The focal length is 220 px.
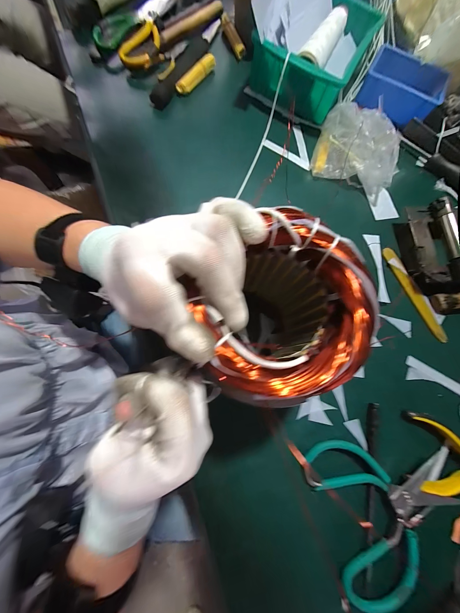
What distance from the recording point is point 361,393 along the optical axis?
305 millimetres

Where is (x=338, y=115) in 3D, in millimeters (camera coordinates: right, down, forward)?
(188, -327, 378)

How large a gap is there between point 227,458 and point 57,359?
0.230 meters

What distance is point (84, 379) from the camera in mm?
288

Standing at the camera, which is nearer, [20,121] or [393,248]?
[393,248]

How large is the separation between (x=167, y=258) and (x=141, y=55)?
515 millimetres

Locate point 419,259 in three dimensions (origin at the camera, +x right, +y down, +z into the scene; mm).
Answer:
(291, -72, 335)

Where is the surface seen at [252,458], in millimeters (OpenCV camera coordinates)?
(29, 185, 268)

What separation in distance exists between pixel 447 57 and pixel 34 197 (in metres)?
0.688

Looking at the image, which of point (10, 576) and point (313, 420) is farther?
point (313, 420)

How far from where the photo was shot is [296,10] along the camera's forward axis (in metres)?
0.384

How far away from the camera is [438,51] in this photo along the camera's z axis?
38.5cm

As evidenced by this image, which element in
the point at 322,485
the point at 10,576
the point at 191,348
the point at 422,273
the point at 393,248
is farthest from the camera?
the point at 393,248

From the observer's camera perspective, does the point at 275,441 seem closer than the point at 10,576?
No

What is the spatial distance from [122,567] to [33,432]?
131 millimetres

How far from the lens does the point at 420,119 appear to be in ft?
1.356

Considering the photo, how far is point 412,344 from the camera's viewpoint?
0.329 metres

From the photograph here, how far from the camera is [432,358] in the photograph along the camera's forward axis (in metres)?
0.327

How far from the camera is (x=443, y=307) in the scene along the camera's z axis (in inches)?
13.05

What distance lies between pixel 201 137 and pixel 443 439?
2.101ft

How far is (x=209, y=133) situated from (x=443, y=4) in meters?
0.451

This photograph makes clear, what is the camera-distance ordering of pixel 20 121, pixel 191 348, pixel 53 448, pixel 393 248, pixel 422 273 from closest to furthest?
pixel 191 348 < pixel 53 448 < pixel 422 273 < pixel 393 248 < pixel 20 121

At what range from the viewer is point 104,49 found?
394 mm
